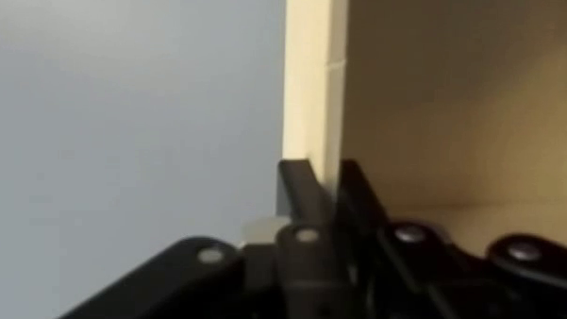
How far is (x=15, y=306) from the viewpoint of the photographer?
3.207 feet

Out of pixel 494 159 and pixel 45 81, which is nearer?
pixel 494 159

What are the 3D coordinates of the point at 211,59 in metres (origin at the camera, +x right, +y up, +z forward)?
(-0.077, 0.107, 0.732)

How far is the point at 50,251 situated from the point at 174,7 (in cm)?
38.2

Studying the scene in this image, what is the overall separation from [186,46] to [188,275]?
68.6 centimetres

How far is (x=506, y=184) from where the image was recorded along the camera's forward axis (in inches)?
10.36

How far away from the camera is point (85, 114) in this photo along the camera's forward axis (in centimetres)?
93.5

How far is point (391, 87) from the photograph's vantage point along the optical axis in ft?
0.79

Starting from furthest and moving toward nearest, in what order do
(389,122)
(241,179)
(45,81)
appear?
(45,81)
(241,179)
(389,122)

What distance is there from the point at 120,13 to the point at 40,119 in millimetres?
249

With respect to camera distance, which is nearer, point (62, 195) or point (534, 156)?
point (534, 156)

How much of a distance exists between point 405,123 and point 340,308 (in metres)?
0.15

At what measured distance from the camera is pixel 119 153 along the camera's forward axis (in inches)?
33.39

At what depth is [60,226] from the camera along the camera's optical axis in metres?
0.93

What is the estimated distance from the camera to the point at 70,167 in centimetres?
93.8

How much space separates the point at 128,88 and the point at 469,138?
26.13 inches

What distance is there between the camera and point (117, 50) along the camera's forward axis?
0.91 meters

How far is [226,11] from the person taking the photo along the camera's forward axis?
72.7cm

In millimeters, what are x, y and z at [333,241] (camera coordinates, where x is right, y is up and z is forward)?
(9, -15, 128)

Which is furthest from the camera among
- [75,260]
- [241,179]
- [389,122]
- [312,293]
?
[75,260]

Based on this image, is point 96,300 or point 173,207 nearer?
point 96,300

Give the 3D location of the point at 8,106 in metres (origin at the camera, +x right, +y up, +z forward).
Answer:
(-0.483, 0.093, 1.167)

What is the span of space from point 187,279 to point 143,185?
0.69m
